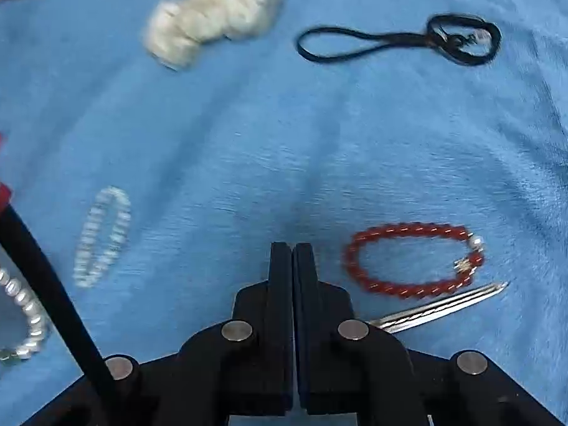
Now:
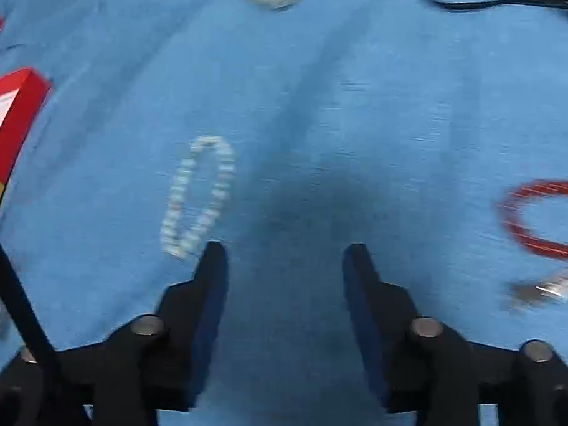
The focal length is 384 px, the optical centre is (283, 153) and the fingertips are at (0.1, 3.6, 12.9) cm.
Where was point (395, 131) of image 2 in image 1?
[260, 183]
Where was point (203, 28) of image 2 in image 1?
[118, 90]
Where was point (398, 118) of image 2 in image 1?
[263, 170]
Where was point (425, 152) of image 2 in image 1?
[281, 202]
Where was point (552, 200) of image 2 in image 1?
[399, 242]
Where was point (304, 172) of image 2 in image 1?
[183, 219]
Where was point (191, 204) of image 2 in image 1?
[97, 246]
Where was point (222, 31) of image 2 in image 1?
[133, 92]
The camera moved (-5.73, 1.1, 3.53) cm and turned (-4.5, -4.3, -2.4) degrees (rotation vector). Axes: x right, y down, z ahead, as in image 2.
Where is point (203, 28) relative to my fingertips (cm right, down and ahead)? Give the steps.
In image 1: (118, 90)
Lens distortion: too large to triangulate
Depth by eye ≈ 29.5 cm
Right of the camera ≈ -6.5 cm
Down from the camera ≈ -10.1 cm
From the fingertips = (right, down, depth) - fingertips = (-6.5, -10.1, 29.5) - (0.1, 3.6, 12.9) = (-6.6, -13.7, 16.6) cm
Between the fingers? no
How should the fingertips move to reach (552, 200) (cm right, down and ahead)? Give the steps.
In image 1: (399, 242)
Lens distortion: too large to triangulate
Depth by eye ≈ 14.9 cm
Right of the camera ≈ 12.8 cm
Down from the camera ≈ 2.2 cm
From the fingertips = (right, down, depth) - fingertips = (12.8, 2.2, 14.9) - (0.1, 3.6, 12.9) = (12.7, -1.4, 2.0) cm
Between the fingers? no
